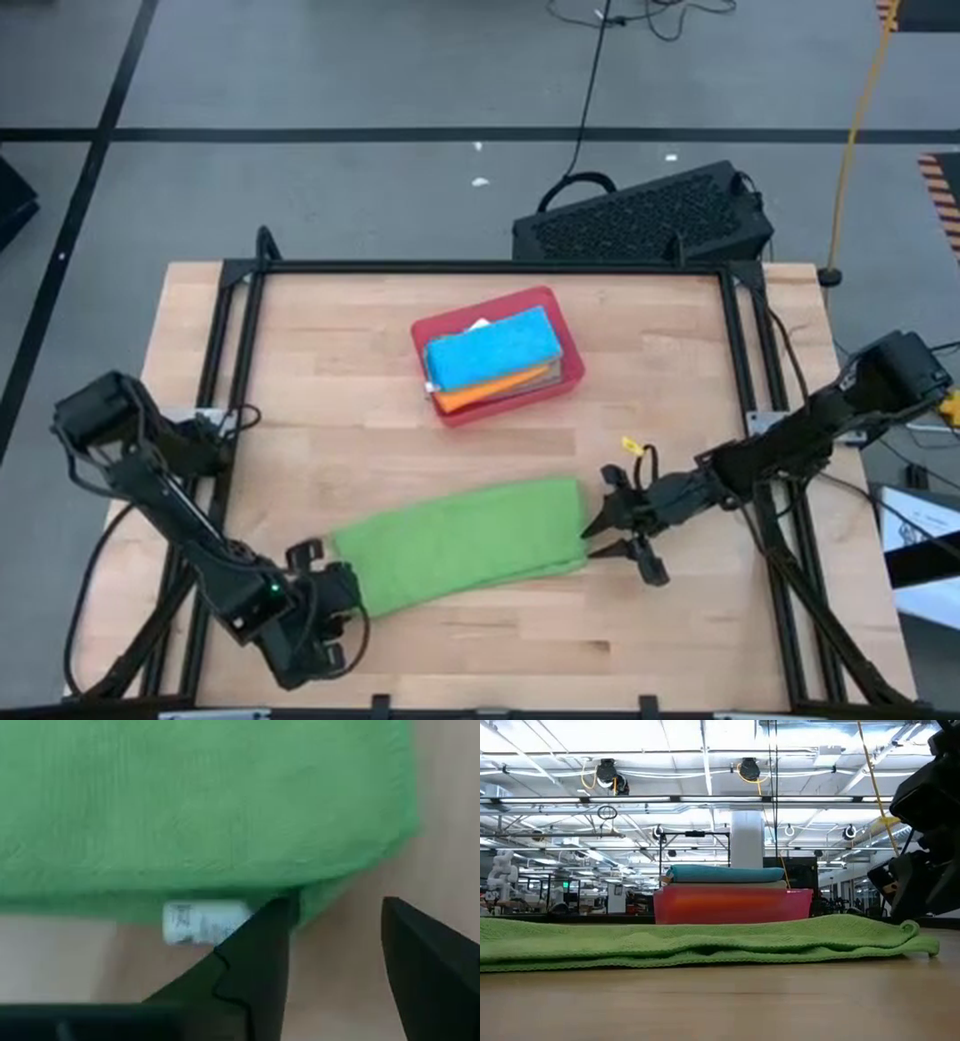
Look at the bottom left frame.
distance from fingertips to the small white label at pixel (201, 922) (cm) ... 3.5
